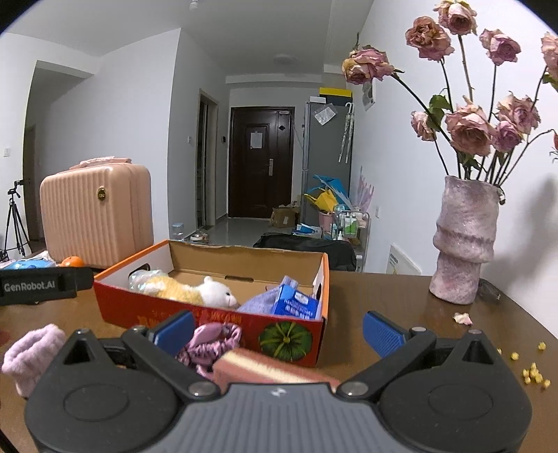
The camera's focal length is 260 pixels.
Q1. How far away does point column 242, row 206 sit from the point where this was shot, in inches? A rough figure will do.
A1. about 192 in

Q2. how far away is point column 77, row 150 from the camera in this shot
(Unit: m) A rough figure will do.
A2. about 2.48 m

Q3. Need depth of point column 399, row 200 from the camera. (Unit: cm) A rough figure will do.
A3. about 134 cm

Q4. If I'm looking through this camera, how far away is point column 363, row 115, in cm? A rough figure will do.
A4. about 213 cm

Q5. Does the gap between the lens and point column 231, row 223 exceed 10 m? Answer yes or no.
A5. no

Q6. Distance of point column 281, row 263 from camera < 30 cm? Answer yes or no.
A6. no

